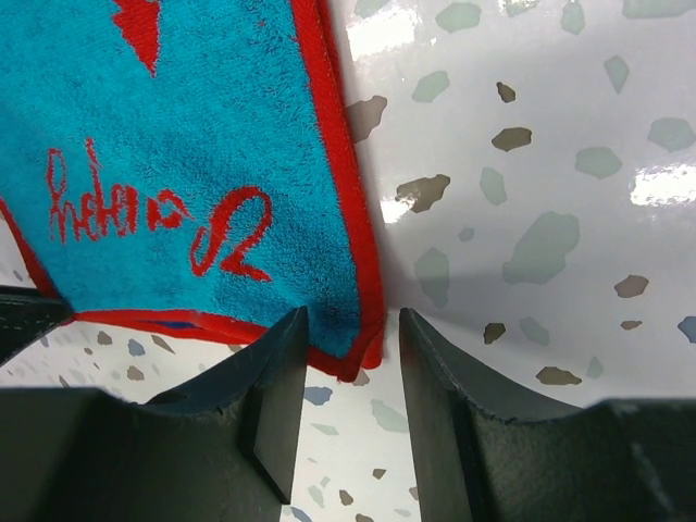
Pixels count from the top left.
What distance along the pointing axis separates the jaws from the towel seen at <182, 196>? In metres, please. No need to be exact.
0.06 metres
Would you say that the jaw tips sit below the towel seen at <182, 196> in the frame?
yes
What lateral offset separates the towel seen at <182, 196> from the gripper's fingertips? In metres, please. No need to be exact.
0.07 metres to the left
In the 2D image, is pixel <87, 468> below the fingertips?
yes
